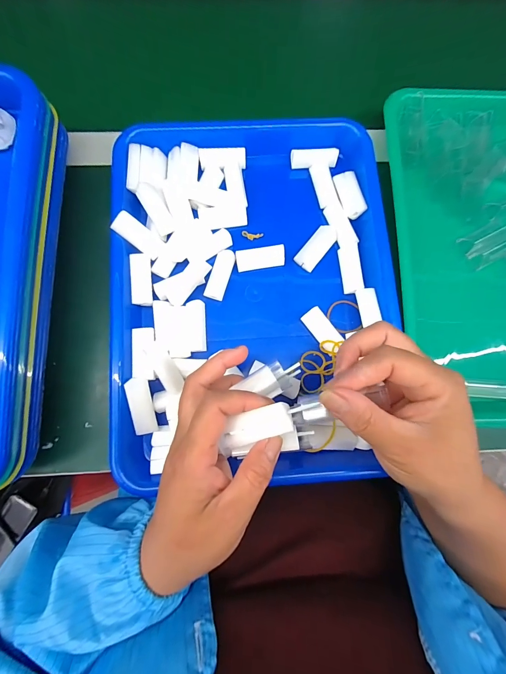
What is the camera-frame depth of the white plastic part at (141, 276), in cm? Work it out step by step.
Edge pixels: (139, 253), (142, 306)
Physical span across the view: about 4.8 cm
Apparent span = sqrt((142 - 139)^2 + (306 - 253)^2) = 53 px
Focal length: about 300 px
Depth = focal length * physical span / apparent span = 300 * 4.8 / 53 = 27.2 cm
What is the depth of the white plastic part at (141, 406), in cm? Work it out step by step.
Edge pixels: (134, 377), (147, 434)
Physical span across the view: about 4.8 cm
Apparent span = sqrt((147 - 134)^2 + (434 - 377)^2) = 58 px
Depth = focal length * physical span / apparent span = 300 * 4.8 / 58 = 24.8 cm
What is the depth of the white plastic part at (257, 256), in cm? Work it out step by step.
Edge pixels: (236, 262), (284, 254)
Physical span across the view: about 4.7 cm
Apparent span = sqrt((284 - 236)^2 + (262 - 254)^2) = 49 px
Depth = focal length * physical span / apparent span = 300 * 4.7 / 49 = 28.8 cm
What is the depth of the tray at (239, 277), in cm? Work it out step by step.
Edge pixels: (274, 120), (274, 485)
Physical span across the view: about 33.4 cm
Apparent span = 485 - 120 = 365 px
Depth = focal length * physical span / apparent span = 300 * 33.4 / 365 = 27.5 cm
